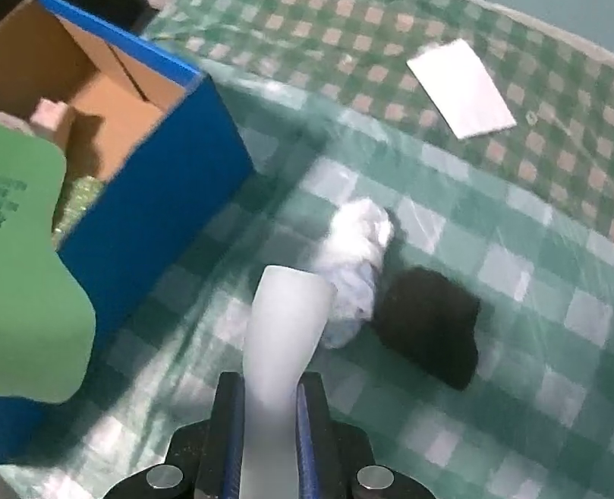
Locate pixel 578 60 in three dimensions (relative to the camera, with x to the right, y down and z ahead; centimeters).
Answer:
(48.6, -33.6, 68.2)

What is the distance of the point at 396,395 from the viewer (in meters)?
0.279

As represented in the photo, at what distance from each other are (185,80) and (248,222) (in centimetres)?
11.2

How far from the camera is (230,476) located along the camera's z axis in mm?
77

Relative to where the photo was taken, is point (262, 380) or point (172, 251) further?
point (172, 251)

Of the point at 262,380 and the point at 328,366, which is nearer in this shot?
the point at 262,380

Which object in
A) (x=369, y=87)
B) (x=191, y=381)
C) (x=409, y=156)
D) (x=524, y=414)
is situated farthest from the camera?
(x=369, y=87)

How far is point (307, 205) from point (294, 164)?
34 mm

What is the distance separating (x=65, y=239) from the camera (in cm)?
21.3

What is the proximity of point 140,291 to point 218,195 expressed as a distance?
8.6 cm

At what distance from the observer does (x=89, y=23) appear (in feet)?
0.925

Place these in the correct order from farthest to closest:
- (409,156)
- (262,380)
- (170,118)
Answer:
1. (409,156)
2. (170,118)
3. (262,380)

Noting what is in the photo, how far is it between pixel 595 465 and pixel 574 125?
2.008 feet

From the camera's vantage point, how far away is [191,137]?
0.839 ft

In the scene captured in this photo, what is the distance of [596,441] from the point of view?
25.0 cm

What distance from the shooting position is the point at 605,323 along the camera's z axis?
0.274 meters

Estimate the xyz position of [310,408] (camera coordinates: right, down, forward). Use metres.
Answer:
(0.001, 0.035, 0.101)

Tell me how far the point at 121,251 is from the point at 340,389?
0.159 m

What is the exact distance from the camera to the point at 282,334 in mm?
115

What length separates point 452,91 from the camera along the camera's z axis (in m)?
0.711

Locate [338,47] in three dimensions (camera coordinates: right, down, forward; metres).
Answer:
(0.062, -0.365, 0.793)

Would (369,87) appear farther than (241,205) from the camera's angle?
Yes

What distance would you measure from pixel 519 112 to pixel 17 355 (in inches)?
29.85
